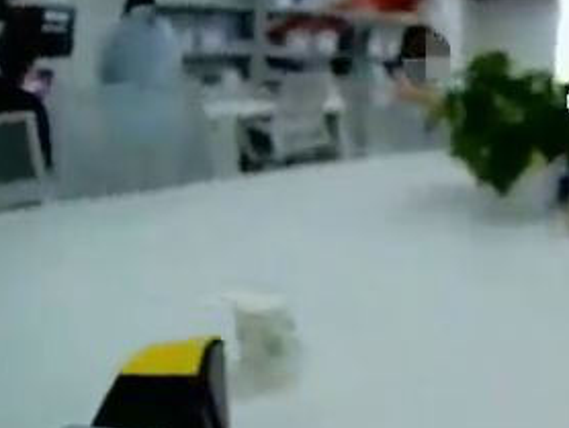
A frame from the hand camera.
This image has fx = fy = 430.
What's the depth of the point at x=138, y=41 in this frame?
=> 213.9 cm
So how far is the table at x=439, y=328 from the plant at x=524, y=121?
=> 40.5 cm
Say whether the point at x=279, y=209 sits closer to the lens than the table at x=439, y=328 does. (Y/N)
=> N
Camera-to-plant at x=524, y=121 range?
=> 62.4 cm
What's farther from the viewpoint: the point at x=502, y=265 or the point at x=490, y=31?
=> the point at x=490, y=31
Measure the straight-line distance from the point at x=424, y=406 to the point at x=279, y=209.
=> 58.7 cm
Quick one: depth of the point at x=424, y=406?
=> 33.5 cm
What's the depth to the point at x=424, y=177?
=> 107.2 cm
